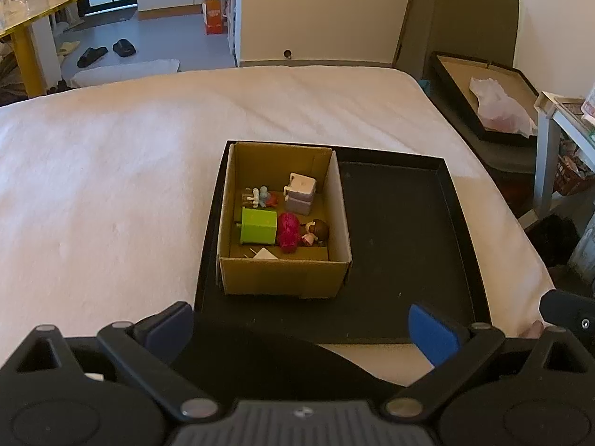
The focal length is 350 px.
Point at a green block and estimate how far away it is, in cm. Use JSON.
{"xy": [257, 223], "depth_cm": 44.5}
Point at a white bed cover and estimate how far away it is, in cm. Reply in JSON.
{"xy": [71, 204], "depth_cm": 49.6}
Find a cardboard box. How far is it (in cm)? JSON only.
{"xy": [315, 272], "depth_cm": 37.9}
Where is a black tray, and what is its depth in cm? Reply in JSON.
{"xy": [419, 259], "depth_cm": 49.4}
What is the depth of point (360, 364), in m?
0.388
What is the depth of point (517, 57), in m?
0.954
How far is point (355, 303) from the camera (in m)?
0.440
